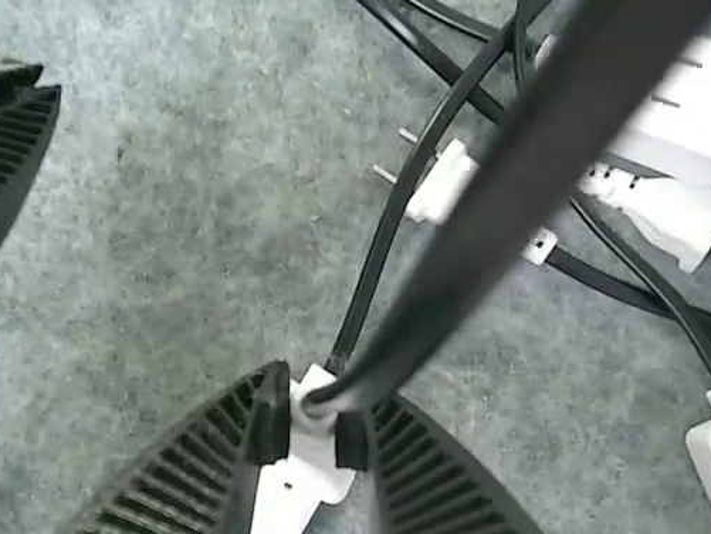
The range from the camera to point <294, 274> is 18.8 centimeters.
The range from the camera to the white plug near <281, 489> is 15.9 centimeters.
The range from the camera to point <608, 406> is 17.5 centimeters.
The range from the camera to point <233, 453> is 10.0 centimeters.
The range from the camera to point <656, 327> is 17.7 centimeters.
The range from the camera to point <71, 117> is 20.3 centimeters.
